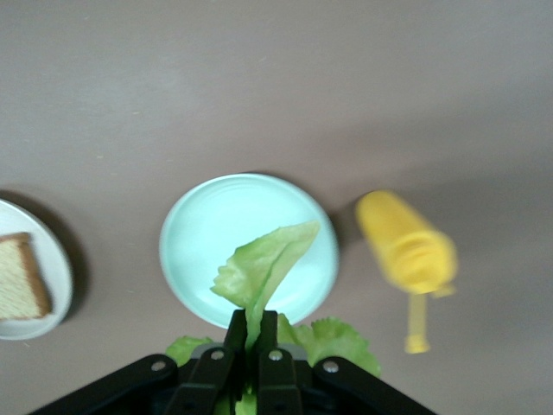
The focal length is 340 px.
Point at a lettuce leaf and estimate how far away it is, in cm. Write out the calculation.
Location: (263, 264)
Edge pixels: (230, 255), (279, 284)
Size in the image = √((279 − 230)² + (284 − 255)²) = 57 px
Actual size ≈ 2.5 cm
Distance from the camera = focal length × actual size / size in the image = 340 × 2.5 / 57 = 14.9 cm
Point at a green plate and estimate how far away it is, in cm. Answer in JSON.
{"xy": [194, 259], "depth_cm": 40.4}
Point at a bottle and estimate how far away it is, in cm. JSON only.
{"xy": [405, 251], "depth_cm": 24.0}
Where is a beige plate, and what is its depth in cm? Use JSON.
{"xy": [13, 324], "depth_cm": 44.0}
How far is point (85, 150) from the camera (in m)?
0.380
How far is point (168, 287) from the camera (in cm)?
43.2
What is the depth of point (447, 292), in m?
0.407
